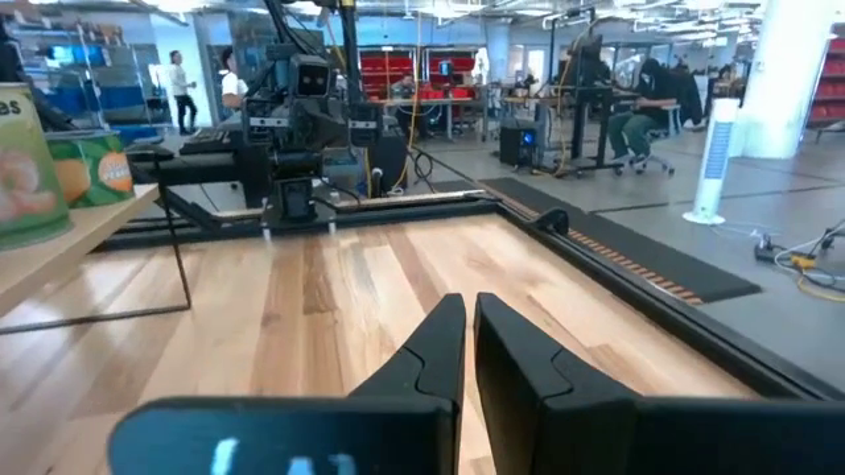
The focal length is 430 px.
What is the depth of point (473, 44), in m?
4.886
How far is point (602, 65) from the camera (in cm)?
480.7
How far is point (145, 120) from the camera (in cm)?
432.6
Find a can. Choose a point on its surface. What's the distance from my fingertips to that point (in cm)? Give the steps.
Where the fingertips would meet: pixel (468, 315), depth ≈ 10.9 cm
Can: pixel (89, 157), depth ≈ 35.7 cm
Forward = object depth - fingertip depth = 35.7 - 10.9 = 24.8 cm
Right of the fingertips ≈ -29.4 cm
Down from the fingertips ≈ -9.0 cm
Total distance = sqrt(forward^2 + right^2 + down^2) = sqrt(24.8^2 + (-29.4)^2 + (-9.0)^2) = 39.5 cm
